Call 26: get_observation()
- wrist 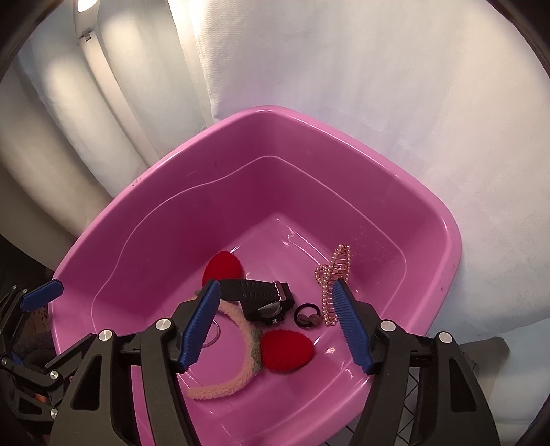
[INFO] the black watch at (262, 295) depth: 8.4 inches.
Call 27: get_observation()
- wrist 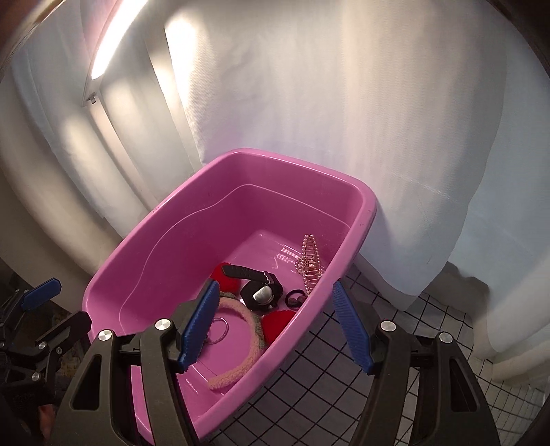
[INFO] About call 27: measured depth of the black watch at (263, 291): 12.6 inches.
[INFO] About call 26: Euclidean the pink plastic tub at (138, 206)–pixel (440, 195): 11.3 inches.
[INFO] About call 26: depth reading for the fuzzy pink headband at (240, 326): 9.8 inches.
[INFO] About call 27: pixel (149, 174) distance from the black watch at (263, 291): 15.4 inches.
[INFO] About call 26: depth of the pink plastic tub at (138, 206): 7.4 inches.
